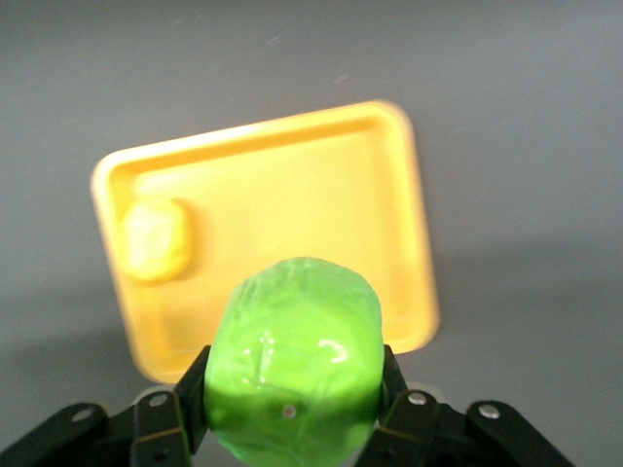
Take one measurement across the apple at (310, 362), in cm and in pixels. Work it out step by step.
Actual size ≈ 5.7 cm
Opposite edges: (207, 362), (383, 362)
Size in the image = 383 − 207 = 176 px
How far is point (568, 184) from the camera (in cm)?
39.1
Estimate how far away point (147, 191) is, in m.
0.409
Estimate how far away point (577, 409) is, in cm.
42.6
